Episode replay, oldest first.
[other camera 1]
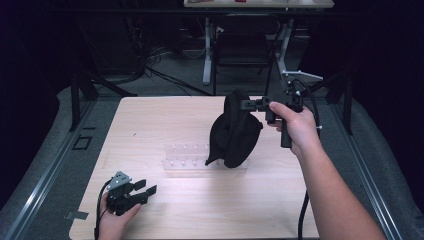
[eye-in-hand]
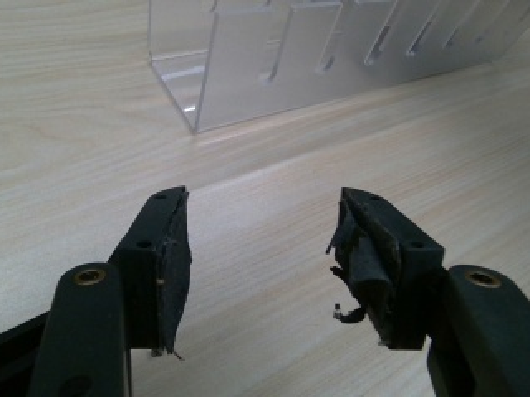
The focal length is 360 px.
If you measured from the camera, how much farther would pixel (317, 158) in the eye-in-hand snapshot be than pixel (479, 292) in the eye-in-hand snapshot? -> 140 mm
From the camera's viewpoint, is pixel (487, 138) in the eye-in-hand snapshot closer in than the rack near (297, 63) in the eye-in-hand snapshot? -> No
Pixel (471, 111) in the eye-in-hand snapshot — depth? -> 281 mm
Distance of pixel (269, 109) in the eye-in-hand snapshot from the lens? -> 212 mm
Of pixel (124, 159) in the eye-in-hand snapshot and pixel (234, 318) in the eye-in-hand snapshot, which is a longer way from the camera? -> Pixel (124, 159) in the eye-in-hand snapshot
